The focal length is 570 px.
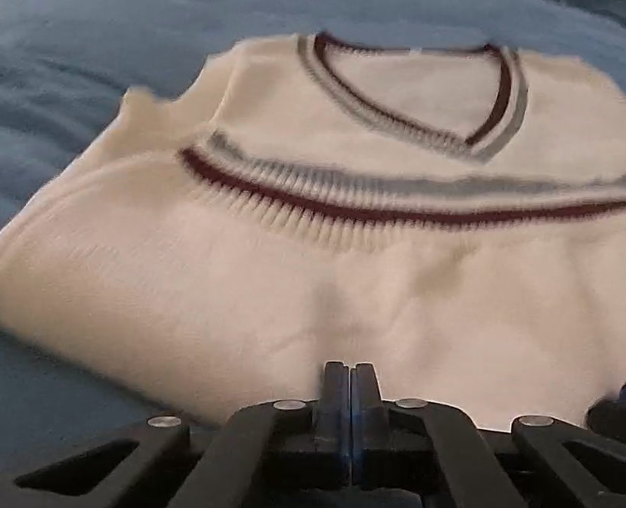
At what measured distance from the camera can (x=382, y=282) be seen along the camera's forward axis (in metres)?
0.214

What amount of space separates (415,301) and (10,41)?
0.368 metres

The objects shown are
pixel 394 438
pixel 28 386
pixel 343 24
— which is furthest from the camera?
pixel 343 24

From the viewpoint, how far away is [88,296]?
14.5 cm

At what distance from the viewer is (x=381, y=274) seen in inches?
8.60

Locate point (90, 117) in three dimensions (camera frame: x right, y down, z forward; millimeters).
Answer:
(-121, -73, 287)

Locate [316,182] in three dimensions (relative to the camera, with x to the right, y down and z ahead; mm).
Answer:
(1, -36, 287)

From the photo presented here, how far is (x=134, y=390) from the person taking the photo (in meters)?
0.143

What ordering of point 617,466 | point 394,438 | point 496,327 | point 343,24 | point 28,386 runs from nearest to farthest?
point 617,466, point 394,438, point 28,386, point 496,327, point 343,24

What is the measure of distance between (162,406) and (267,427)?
61mm

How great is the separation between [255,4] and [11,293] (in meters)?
0.579

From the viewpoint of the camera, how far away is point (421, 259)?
0.755 ft

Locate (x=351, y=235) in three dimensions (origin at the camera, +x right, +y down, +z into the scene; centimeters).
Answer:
(1.6, -0.8, 24.4)

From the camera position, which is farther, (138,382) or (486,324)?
(486,324)

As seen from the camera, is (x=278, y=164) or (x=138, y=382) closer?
(x=138, y=382)

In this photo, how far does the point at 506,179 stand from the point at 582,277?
96mm

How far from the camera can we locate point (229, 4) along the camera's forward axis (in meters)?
0.605

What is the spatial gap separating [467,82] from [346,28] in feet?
0.569

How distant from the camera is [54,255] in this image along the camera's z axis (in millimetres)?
148

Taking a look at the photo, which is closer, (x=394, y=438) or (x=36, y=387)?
(x=394, y=438)

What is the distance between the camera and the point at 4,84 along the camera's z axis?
29.8 cm

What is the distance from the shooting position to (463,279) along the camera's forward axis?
0.218 meters
